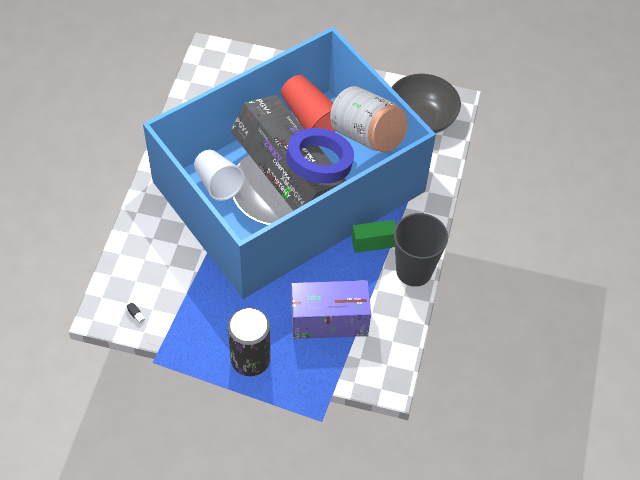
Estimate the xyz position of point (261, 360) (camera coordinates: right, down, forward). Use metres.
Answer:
(-0.094, 0.194, 1.791)

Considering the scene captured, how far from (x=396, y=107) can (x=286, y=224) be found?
0.280 metres

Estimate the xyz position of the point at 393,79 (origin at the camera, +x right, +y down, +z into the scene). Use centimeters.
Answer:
(14.4, -31.5, 218.6)

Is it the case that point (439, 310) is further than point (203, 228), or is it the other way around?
point (439, 310)

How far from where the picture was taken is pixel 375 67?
325.4cm

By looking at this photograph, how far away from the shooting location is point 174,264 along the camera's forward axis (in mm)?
1944

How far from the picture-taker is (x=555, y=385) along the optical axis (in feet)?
8.915

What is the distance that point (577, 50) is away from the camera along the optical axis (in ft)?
10.865

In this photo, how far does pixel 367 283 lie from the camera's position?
1844 millimetres

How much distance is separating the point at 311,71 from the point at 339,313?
510 mm

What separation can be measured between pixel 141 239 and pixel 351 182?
1.318ft

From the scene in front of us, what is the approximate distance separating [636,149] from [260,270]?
1.619m

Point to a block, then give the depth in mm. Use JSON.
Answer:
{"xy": [373, 236], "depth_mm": 1932}

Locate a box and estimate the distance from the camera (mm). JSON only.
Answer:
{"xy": [330, 309], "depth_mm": 1815}

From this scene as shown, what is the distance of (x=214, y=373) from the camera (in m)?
1.832

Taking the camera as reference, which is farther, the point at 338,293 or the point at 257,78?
the point at 257,78

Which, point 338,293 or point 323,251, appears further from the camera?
point 323,251

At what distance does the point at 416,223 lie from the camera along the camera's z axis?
6.213 ft

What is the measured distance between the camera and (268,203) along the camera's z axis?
200.9 cm
